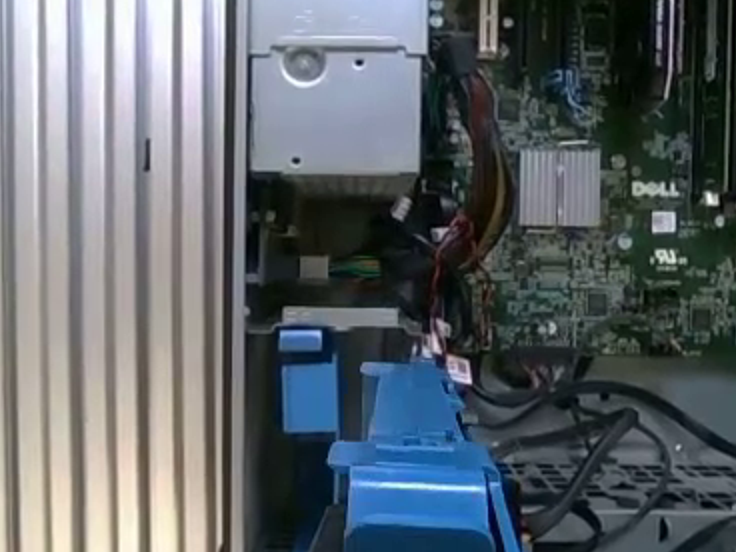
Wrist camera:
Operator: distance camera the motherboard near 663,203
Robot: Close to 44.4 centimetres.
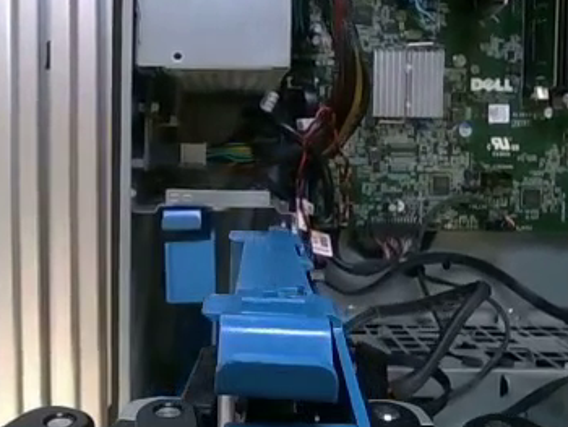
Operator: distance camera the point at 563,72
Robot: Close to 40.9 centimetres.
